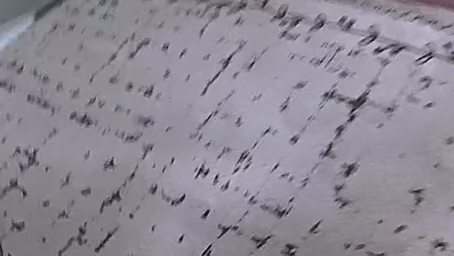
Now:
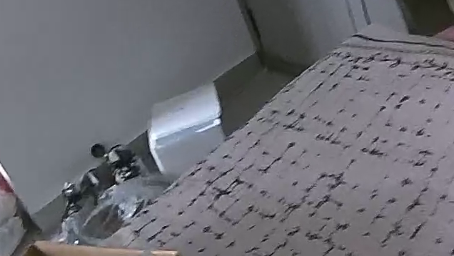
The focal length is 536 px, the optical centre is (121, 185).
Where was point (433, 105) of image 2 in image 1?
[177, 52]
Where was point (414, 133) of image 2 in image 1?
[141, 92]
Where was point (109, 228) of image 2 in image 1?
out of view
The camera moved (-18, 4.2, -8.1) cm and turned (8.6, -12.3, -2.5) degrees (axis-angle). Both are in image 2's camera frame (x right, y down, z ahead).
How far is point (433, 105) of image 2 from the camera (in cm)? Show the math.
In image 1: (177, 52)
Lens distortion: too large to triangulate
Estimated depth: about 45.9 cm
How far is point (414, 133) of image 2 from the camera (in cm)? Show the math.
In image 1: (141, 92)
Lens distortion: too large to triangulate
Estimated depth: about 45.0 cm
